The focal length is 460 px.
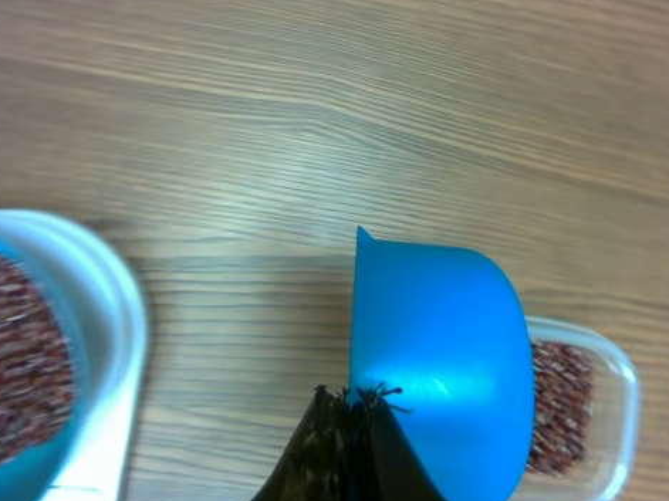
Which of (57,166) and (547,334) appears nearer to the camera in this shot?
(547,334)

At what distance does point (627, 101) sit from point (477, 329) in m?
0.340

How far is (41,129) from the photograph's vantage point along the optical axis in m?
0.308

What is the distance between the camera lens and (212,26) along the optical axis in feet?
1.044

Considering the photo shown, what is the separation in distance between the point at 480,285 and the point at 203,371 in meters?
0.246

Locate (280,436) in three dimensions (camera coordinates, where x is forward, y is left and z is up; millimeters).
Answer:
(324, 37, -130)

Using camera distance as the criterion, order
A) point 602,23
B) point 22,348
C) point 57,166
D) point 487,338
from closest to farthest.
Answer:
point 487,338
point 22,348
point 57,166
point 602,23

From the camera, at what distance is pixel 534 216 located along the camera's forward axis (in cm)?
34.3

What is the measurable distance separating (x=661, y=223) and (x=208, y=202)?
35.1cm

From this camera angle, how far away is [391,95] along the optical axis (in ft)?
1.087

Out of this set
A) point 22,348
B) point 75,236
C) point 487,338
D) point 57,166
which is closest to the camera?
point 487,338

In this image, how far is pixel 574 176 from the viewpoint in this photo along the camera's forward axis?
346 millimetres

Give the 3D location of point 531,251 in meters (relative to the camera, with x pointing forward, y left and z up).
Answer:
(0.343, -0.151, -0.001)

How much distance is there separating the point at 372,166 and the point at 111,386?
22.0cm

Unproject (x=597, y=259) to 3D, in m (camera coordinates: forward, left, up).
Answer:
(0.348, -0.206, -0.007)

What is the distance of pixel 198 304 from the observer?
318 mm

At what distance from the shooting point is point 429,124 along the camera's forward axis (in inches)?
13.16

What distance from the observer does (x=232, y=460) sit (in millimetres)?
321

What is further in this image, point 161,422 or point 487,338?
point 161,422

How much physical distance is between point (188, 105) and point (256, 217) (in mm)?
88

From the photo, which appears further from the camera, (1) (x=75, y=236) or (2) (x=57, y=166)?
(2) (x=57, y=166)

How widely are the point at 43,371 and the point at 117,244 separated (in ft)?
0.290

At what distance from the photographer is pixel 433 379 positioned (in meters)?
0.105
